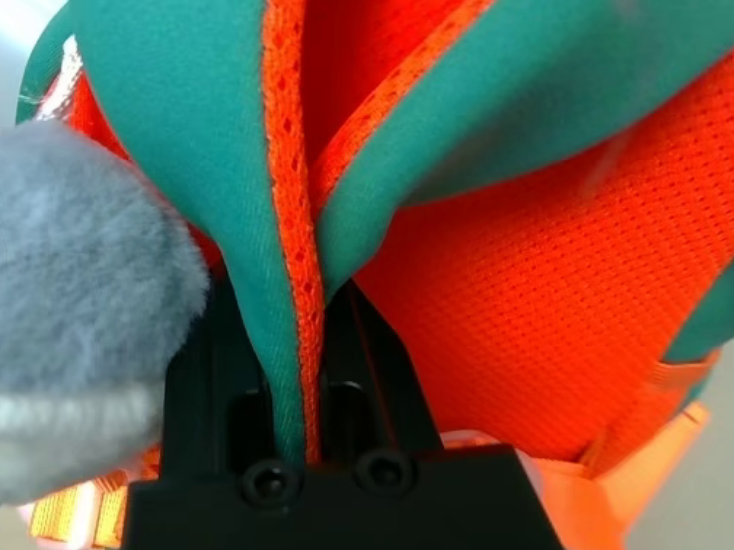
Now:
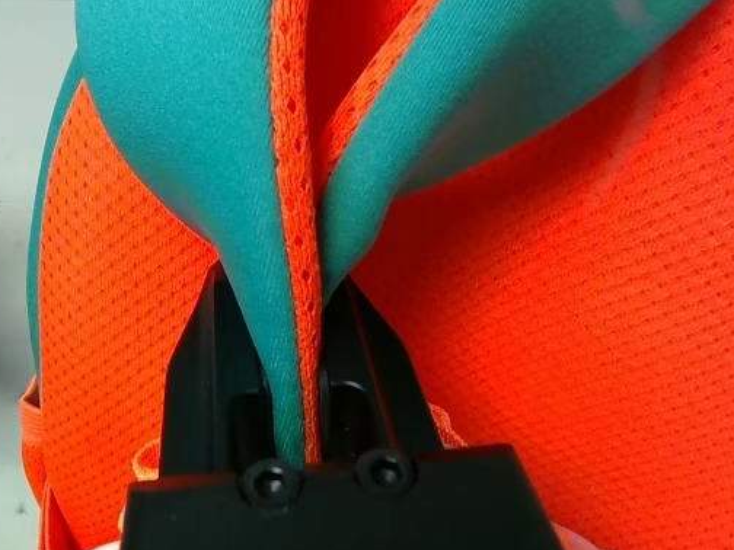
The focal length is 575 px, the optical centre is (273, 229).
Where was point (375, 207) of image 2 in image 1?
moved
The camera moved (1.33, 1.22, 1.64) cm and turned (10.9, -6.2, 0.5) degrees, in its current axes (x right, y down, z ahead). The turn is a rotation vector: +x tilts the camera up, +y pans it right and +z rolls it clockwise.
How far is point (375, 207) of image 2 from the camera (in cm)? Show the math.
Same point in image 1: it moved, so can't triangulate
Estimated depth ≈ 8.3 cm
